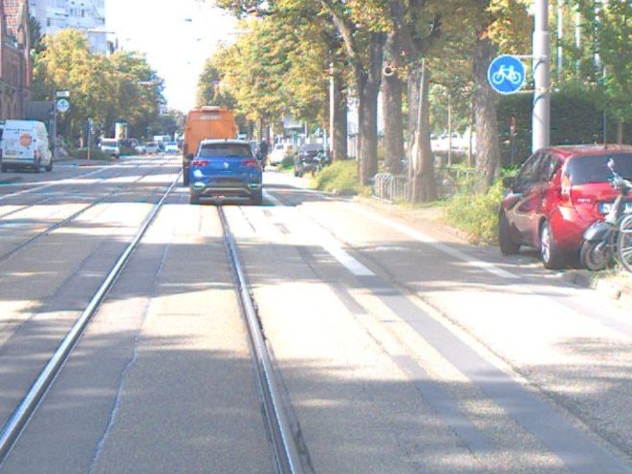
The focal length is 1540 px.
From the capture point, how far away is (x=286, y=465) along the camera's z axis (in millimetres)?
7326

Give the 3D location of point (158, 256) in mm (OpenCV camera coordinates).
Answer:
(-2058, 240, 20162)

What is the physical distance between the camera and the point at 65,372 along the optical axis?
33.2ft

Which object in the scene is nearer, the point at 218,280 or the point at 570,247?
the point at 218,280

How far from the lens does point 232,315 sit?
526 inches

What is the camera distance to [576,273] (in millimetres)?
18656

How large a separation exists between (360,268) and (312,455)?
36.5 feet

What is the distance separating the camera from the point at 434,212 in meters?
30.4

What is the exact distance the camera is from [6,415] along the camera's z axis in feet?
28.1

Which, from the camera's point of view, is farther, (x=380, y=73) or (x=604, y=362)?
(x=380, y=73)

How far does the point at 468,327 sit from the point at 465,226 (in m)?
13.9

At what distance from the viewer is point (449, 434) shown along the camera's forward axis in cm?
817

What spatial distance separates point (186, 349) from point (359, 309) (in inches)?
122

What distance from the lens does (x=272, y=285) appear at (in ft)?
53.1

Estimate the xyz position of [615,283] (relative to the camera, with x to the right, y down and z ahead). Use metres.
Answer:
(3.18, 0.46, 16.61)

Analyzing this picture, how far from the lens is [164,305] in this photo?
14160 mm

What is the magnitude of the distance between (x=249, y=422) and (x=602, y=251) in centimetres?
1120

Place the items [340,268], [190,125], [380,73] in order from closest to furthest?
1. [340,268]
2. [380,73]
3. [190,125]

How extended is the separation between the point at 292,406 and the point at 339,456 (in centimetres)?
143

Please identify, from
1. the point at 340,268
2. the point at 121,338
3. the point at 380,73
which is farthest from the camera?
the point at 380,73

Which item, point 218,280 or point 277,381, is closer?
point 277,381

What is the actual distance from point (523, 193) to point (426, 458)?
14377 mm

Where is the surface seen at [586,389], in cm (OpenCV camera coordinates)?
(169, 91, 984)
